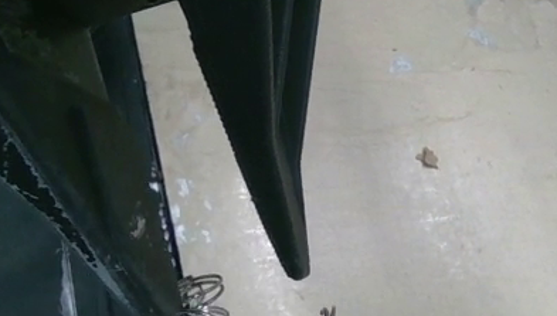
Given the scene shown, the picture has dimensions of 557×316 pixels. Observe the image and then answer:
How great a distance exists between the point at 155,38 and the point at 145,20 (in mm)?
19

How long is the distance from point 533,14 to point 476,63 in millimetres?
72

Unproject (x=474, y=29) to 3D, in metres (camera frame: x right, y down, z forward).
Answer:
(0.150, -0.099, 0.469)

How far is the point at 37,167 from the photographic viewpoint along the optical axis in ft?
0.408

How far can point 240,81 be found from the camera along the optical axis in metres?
0.115

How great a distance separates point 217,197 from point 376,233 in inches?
4.09

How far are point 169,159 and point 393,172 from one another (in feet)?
0.485

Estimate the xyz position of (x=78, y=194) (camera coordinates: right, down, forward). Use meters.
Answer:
(-0.041, 0.008, 0.131)

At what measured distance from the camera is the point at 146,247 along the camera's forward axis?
0.155 meters

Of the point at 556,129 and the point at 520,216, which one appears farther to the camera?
the point at 556,129

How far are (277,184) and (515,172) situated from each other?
12.86 inches

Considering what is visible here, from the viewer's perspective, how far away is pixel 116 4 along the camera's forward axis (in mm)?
164

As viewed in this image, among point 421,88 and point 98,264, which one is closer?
point 98,264

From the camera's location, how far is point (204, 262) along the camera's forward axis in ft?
1.241

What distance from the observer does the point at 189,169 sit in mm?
408

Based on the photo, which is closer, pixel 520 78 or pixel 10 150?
pixel 10 150

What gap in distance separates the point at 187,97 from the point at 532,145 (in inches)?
9.54

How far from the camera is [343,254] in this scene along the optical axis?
381 mm

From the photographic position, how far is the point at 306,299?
0.367 meters

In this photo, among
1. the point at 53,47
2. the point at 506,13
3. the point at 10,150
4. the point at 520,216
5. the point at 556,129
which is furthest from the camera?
the point at 506,13

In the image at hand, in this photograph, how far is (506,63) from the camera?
45.4 cm

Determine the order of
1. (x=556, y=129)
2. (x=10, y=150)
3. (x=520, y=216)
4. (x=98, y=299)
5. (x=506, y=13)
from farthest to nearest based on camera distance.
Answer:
(x=506, y=13), (x=556, y=129), (x=520, y=216), (x=98, y=299), (x=10, y=150)

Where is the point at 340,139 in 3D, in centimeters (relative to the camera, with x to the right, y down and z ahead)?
(4.3, -1.2, 42.0)
